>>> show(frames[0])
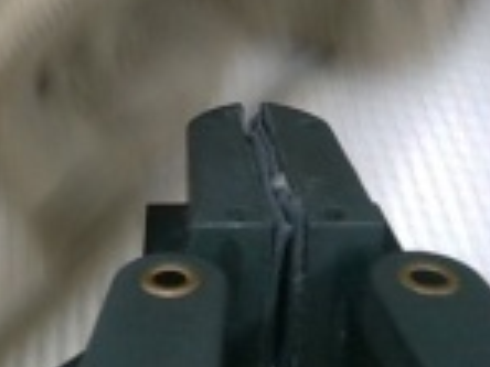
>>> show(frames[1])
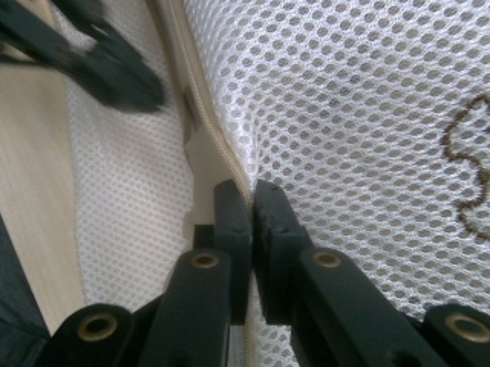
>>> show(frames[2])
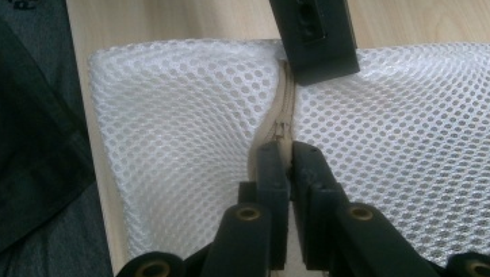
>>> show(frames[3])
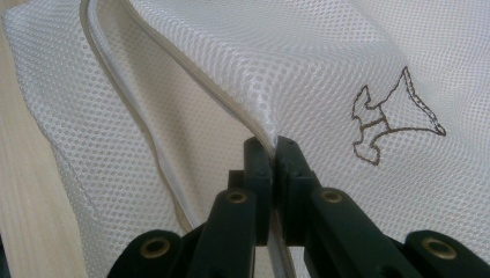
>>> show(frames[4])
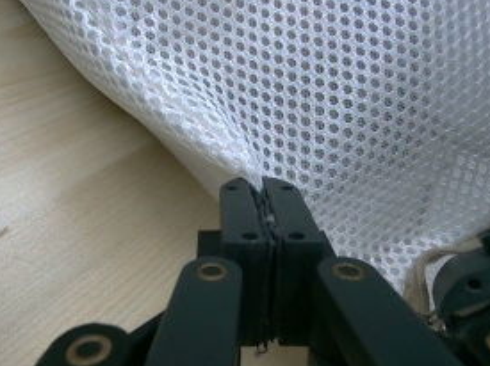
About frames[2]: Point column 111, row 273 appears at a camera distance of 21.8cm.
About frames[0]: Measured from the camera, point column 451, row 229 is 15.7cm away.
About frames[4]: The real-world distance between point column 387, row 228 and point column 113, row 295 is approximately 11.8cm.
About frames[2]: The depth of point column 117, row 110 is 10.4cm.
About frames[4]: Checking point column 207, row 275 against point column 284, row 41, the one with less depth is point column 207, row 275.
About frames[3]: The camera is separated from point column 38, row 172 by 18.0cm.
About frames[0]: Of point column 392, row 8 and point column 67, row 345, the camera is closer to point column 67, row 345.
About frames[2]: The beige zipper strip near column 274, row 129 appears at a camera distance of 9.8cm.
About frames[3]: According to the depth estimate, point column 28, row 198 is 17.5cm from the camera.
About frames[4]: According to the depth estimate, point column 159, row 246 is 15.2cm from the camera.
